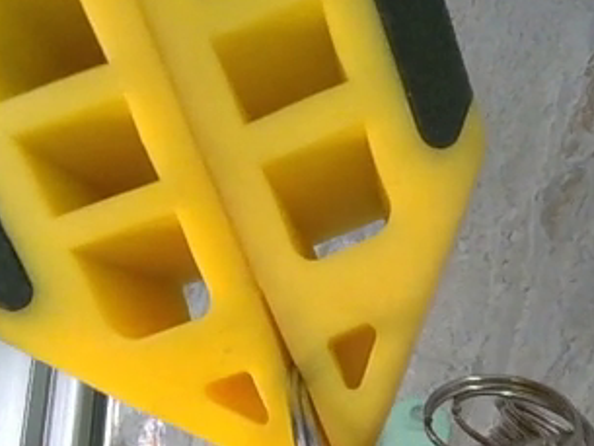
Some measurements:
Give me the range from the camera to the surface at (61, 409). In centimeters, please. Maybe 27.9 centimeters.
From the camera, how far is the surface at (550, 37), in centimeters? Roughly 33.9 centimeters.
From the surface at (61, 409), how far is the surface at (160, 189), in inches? My estimate is 9.1 inches.
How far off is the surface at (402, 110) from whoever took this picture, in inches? The depth is 2.8 inches.
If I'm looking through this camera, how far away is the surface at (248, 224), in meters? 0.073 meters or so.
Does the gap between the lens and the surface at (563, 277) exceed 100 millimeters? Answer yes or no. yes
